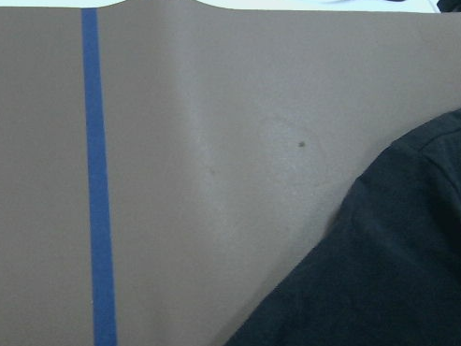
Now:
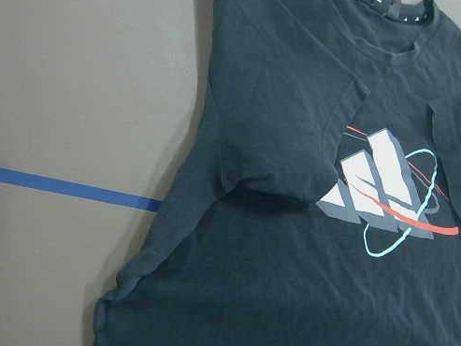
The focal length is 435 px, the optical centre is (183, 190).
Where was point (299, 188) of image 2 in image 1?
out of view
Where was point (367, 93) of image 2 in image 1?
out of view
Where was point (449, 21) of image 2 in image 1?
out of view
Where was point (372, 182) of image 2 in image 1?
out of view
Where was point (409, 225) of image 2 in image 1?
out of view
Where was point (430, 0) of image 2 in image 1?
out of view
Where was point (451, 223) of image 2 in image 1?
out of view
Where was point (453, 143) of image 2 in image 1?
out of view
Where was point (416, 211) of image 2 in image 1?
out of view
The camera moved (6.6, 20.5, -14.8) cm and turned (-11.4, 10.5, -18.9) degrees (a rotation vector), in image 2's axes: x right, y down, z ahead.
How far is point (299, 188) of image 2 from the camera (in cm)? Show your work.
In image 1: out of view, so can't triangulate
Estimated depth ≈ 37.4 cm
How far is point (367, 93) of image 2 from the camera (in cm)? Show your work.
In image 1: out of view, so can't triangulate
Estimated depth ≈ 47.1 cm
